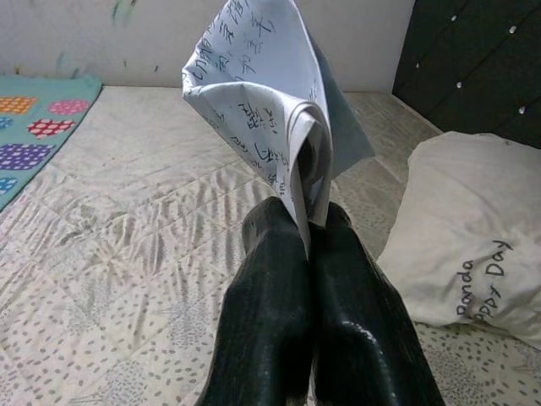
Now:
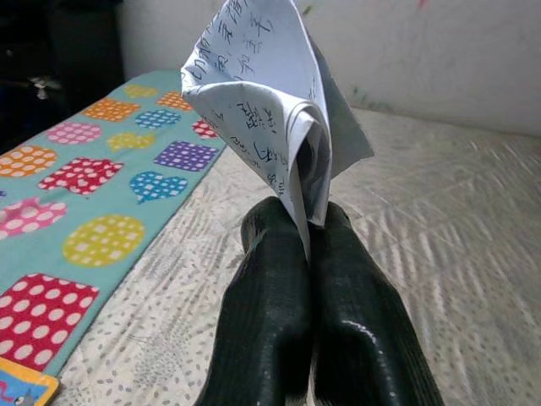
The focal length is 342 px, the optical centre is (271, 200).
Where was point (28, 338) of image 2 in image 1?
out of view
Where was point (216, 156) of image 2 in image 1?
[53, 152]
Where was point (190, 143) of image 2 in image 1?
[23, 144]
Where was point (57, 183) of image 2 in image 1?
out of view
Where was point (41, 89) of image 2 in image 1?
out of view
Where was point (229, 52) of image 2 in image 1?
moved
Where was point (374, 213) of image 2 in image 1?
[206, 175]
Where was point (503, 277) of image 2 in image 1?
hidden
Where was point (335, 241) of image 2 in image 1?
on the gripper
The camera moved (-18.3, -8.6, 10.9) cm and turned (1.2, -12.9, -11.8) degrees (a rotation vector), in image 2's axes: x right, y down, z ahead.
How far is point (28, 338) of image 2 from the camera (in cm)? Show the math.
In image 1: out of view, so can't triangulate
Depth ≈ 44.9 cm
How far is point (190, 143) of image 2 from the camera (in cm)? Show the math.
In image 1: (23, 144)
Lens distortion: small
Without the rotation = (23, 144) rotated by (-1.2, 12.9, 11.8) degrees = (139, 121)
Shift in x = 139 - 190 = -51 px
Pixels from centre = 139 - 271 = -132 px
Depth = (focal length * move right - pixels from centre * move ahead) / shift = (342 * (-18.3) - (-132) * 10.9) / (-51) = (-6258.6 - (-1438.8)) / (-51) = -4819.8 / (-51) = 94.5 cm
